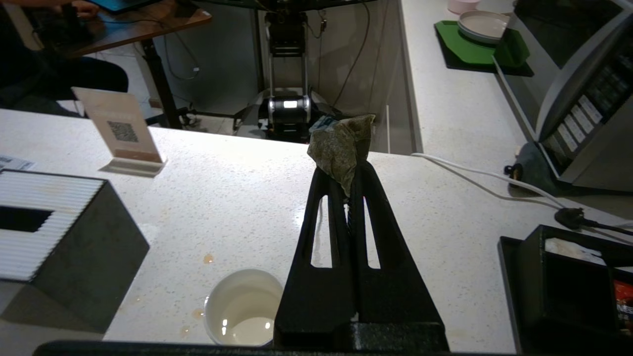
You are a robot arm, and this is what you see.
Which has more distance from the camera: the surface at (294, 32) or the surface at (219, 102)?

The surface at (219, 102).

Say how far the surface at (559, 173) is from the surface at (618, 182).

8.7 cm.

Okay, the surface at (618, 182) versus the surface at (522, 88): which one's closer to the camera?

The surface at (618, 182).

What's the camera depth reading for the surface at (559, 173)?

53.0 cm.

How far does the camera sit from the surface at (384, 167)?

60.3 cm.

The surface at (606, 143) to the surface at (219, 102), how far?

169.1 cm.

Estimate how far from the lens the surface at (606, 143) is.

45.8 cm.

